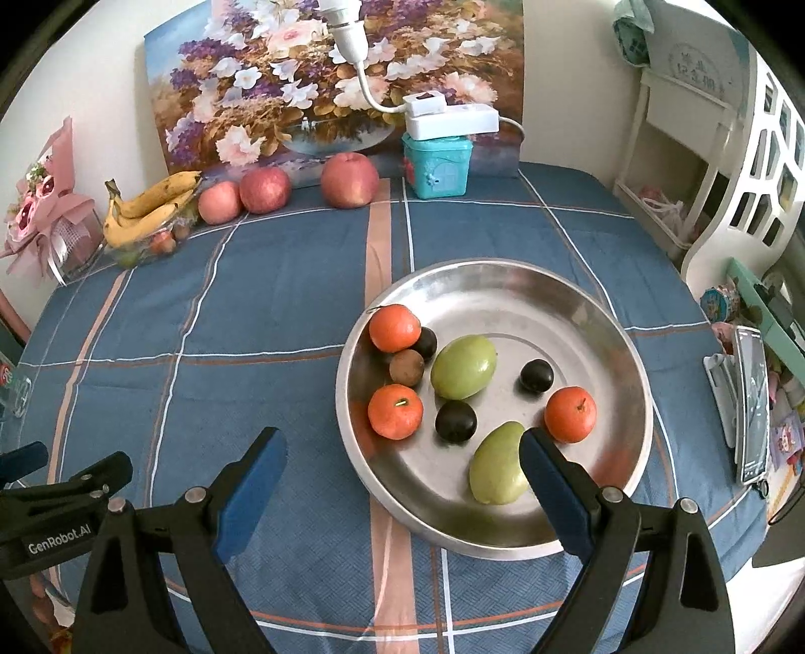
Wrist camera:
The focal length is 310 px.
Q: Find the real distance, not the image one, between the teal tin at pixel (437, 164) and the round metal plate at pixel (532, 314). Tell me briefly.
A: Estimated: 0.229m.
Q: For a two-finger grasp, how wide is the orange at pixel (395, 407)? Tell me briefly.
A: 0.036m, roughly.
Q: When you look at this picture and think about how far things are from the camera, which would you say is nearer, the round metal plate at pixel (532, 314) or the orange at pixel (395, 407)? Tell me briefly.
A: It looks like the orange is nearer.
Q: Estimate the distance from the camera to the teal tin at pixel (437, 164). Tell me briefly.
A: It's 0.342m away.
